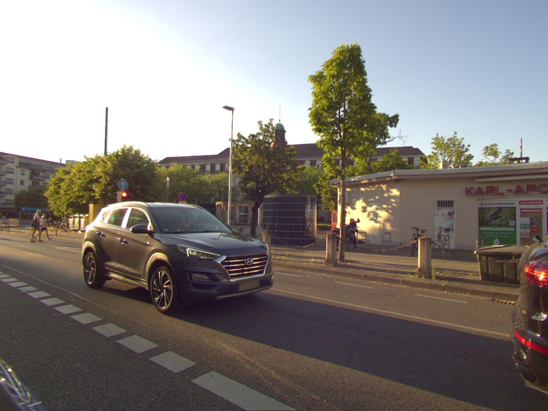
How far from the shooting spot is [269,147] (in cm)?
2148

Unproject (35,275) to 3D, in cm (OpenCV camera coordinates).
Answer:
(-557, 160, 804)

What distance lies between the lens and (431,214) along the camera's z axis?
58.0 feet

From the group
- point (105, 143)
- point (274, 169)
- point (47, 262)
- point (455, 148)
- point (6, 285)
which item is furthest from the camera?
point (455, 148)

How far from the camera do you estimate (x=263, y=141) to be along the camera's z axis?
2255 cm

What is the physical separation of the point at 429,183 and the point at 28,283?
56.3 feet

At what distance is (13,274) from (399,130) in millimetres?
24691

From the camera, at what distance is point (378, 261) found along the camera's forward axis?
11.8m

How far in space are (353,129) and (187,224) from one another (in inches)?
270

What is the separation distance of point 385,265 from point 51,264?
9.96m

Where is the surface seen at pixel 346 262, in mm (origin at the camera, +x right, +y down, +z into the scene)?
(2394, 1846, 11327)

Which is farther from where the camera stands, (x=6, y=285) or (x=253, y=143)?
(x=253, y=143)

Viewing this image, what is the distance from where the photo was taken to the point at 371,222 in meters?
20.1

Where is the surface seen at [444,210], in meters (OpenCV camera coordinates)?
(8.74, 0.26, 17.39)

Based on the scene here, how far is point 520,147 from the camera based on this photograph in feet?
123

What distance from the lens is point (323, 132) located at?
36.4ft

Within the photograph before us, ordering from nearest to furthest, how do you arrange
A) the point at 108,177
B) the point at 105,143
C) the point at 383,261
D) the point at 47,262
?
the point at 47,262, the point at 383,261, the point at 108,177, the point at 105,143

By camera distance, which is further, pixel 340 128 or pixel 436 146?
pixel 436 146

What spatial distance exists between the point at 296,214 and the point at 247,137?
7.41 metres

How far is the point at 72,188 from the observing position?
1233 inches

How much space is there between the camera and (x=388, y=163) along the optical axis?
28.8 metres

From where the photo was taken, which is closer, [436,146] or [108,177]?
[108,177]

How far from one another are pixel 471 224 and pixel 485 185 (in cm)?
194
